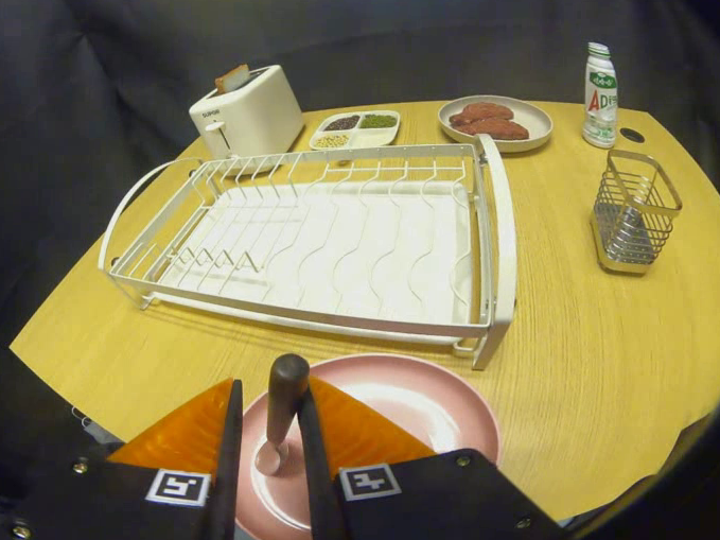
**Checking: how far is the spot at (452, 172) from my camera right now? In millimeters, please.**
around 459 mm

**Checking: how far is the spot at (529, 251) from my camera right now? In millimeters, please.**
around 338 mm

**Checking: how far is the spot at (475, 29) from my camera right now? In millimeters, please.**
around 519 mm

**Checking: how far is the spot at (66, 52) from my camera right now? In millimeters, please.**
around 503 mm

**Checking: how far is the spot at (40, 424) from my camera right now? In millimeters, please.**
around 549 mm

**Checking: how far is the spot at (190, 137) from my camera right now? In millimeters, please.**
around 843 mm

